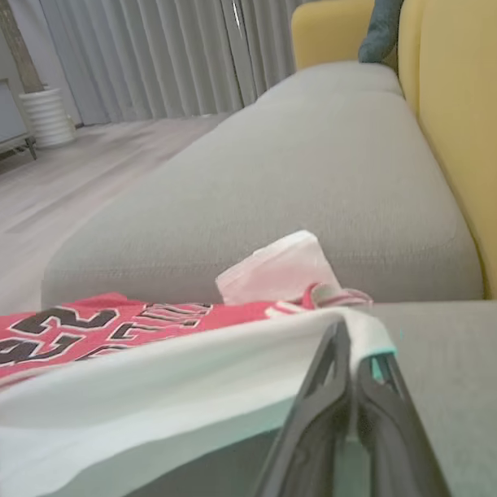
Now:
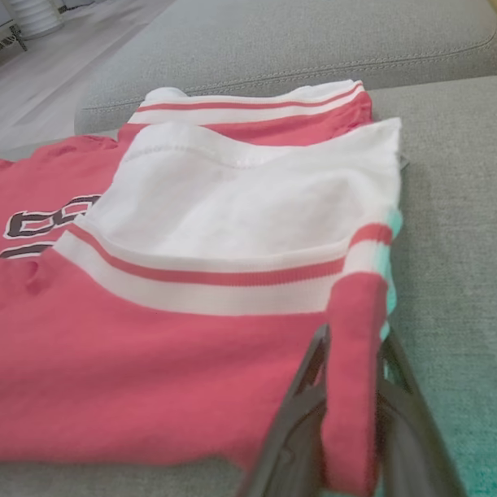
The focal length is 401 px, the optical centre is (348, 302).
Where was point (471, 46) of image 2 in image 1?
[432, 248]
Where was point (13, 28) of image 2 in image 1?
[27, 139]
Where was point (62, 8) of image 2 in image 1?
[79, 125]
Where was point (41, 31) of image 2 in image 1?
[54, 143]
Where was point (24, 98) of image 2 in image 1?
[22, 207]
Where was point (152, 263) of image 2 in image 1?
out of view
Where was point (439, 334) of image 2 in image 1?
out of view
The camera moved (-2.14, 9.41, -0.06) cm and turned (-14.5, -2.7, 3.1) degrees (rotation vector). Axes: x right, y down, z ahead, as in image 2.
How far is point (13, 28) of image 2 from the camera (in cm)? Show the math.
In image 1: (27, 139)
Lens distortion: too large to triangulate
Depth ≈ 234.0 cm
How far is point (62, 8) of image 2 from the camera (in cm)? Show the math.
In image 1: (79, 125)
Lens distortion: too large to triangulate
Depth ≈ 307.2 cm
